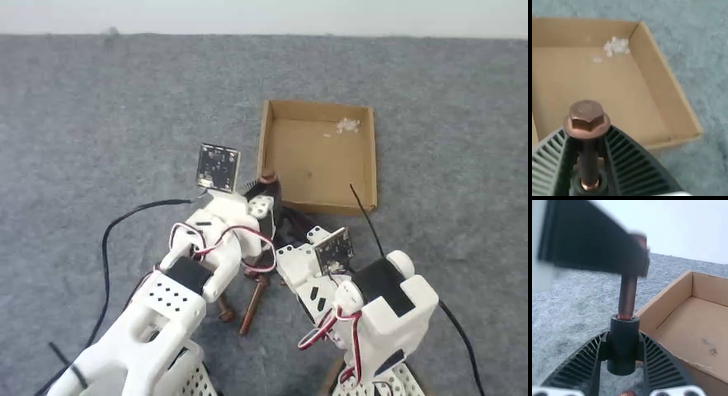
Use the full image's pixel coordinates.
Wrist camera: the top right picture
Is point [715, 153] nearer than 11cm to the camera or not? No.
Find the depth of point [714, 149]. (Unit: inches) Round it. Roughly 11in.
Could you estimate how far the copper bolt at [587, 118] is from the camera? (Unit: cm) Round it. It's about 11cm away.
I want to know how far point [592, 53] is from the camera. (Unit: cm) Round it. The camera is 29cm from point [592, 53].
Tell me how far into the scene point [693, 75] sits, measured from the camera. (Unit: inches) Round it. It's roughly 13in from the lens.
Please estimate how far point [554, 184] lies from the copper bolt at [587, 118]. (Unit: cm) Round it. Roughly 3cm.
